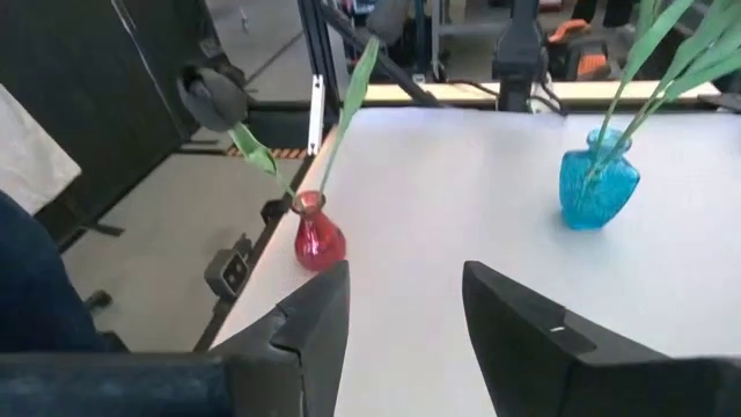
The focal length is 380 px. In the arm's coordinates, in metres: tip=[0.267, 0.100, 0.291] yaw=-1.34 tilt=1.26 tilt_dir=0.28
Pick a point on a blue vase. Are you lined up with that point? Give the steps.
Blue vase: pixel (599, 187)
Where the gripper would land if lowered straight down: below the picture
Error right in the picture: about 0.229 m
Error up in the picture: about 0.293 m
Picture right, in the arm's axes = (cos(yaw), sin(yaw)) = (cos(-1.34), sin(-1.34)) = (0.229, -0.973)
Picture up, in the arm's axes = (-sin(yaw), cos(yaw)) = (0.973, 0.229)
Move = error right * picture right + error up * picture up = 0.229 * (0.229, -0.973) + 0.293 * (0.973, 0.229) = (0.338, -0.156) m
Goal = tip + move = (0.267, 0.100) + (0.338, -0.156) = (0.605, -0.056) m
Distance to move = sqrt(0.338^2 + (-0.156)^2) = 0.372 m
Lined up (within 0.02 m)? 0.372 >= 0.02, so no
